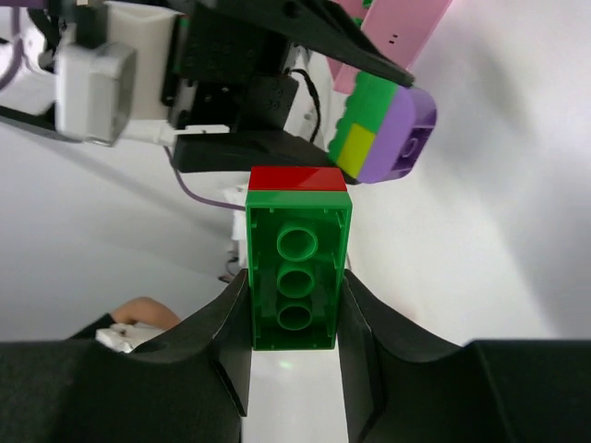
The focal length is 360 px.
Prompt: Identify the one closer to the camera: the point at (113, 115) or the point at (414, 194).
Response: point at (113, 115)

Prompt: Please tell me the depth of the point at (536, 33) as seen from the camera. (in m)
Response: 0.266

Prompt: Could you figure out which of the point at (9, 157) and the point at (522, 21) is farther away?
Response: point at (9, 157)

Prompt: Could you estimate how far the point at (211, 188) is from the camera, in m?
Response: 1.252

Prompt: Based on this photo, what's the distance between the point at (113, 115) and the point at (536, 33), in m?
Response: 0.293

